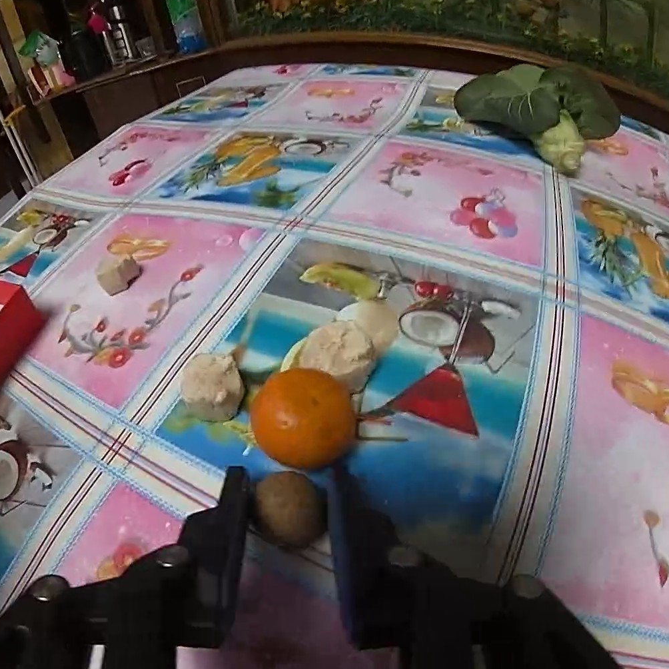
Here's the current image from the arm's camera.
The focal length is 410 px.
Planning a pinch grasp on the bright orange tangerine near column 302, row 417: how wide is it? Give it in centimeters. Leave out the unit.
3.2
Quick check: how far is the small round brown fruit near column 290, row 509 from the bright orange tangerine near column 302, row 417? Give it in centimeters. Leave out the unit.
2.6
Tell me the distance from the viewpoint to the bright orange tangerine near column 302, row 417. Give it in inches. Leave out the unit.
4.5
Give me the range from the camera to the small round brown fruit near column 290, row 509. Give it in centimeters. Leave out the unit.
11.1
